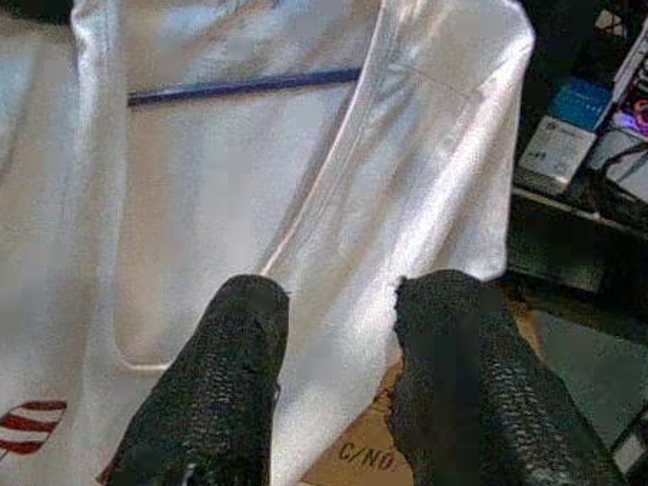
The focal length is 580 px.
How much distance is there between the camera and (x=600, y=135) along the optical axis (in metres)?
1.10

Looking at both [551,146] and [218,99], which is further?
[551,146]

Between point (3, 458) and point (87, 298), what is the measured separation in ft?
0.42

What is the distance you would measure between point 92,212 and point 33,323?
0.258 feet

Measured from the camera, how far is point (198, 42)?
0.26 meters

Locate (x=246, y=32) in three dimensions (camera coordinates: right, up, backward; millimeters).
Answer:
(-36, 100, -269)

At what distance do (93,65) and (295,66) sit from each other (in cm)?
9.9

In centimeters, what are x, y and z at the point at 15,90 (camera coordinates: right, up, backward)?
(-13.3, 6.6, -23.9)

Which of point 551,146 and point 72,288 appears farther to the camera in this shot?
point 551,146

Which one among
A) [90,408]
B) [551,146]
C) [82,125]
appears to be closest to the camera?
[82,125]

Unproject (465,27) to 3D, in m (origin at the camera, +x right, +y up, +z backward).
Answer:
(0.072, 0.109, -0.291)

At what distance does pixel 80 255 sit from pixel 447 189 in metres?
0.19

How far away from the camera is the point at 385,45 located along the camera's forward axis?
281mm

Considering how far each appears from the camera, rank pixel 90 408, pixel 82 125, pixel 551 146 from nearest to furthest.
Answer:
1. pixel 82 125
2. pixel 90 408
3. pixel 551 146

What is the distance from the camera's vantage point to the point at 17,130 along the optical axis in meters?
0.24

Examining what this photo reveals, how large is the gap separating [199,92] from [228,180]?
48 mm

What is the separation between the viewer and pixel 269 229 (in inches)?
12.19

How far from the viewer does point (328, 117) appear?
298 millimetres

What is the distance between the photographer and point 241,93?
28.1 centimetres

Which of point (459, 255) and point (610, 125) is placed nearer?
point (459, 255)

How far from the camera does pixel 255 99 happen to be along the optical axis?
0.936ft

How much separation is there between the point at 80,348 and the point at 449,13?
10.21 inches

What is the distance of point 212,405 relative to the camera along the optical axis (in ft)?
0.21
